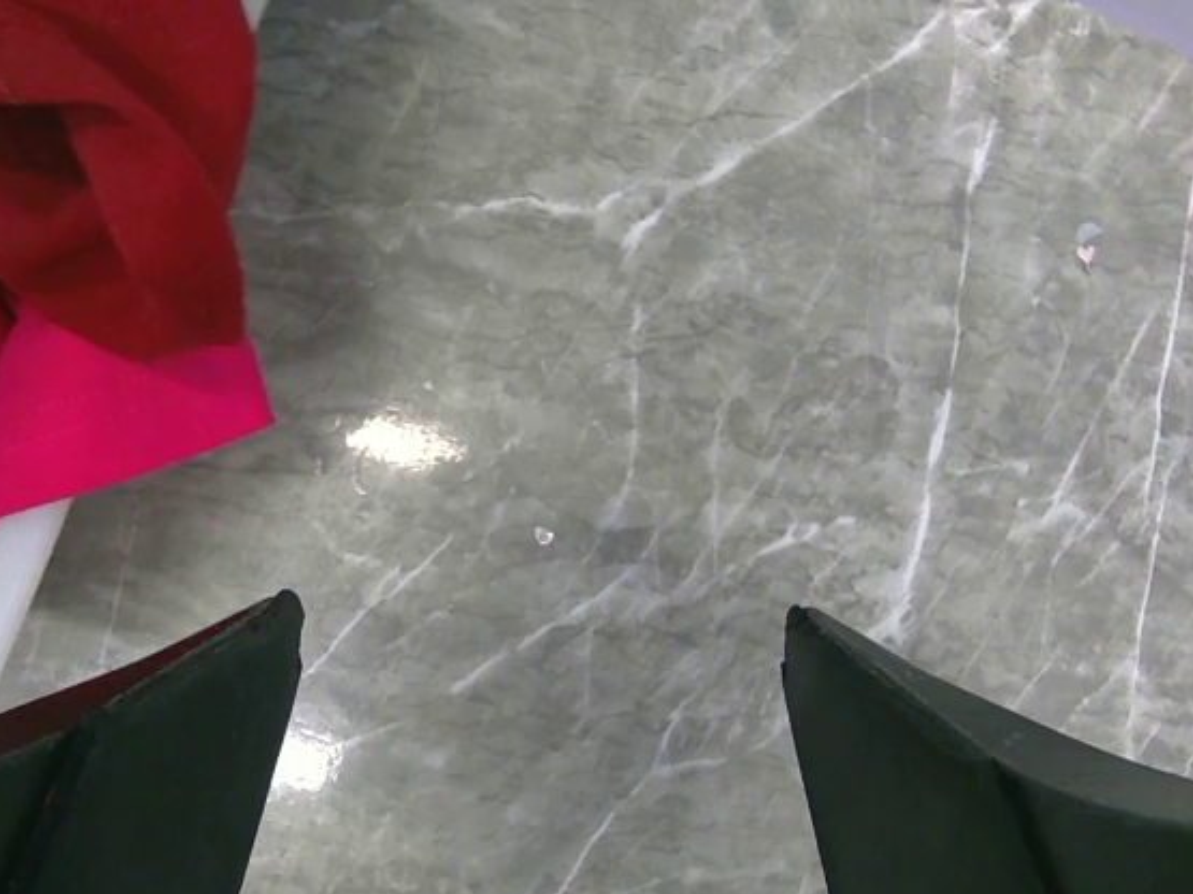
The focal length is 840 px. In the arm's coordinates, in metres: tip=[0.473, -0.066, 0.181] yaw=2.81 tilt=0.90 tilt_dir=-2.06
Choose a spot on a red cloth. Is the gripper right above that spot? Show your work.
Red cloth: at (67, 134)
Spot straight below the gripper: (477, 570)
Offset right in the picture ≈ -0.085 m
Offset up in the picture ≈ 0.088 m
Picture right, in the arm's axes = (cos(yaw), sin(yaw)) = (cos(2.81), sin(2.81)) = (-0.946, 0.326)
Picture up, in the arm's axes = (-sin(yaw), cos(yaw)) = (-0.326, -0.946)
Move = offset right × picture right + offset up × picture up = -0.085 × (-0.946, 0.326) + 0.088 × (-0.326, -0.946) = (0.052, -0.111) m
New position = tip + move = (0.473, -0.066) + (0.052, -0.111) = (0.525, -0.177) m
Length of the move = √(0.052² + (-0.111)²) = 0.123 m
Lined up (within 0.02 m)? 0.123 ≥ 0.02, so no
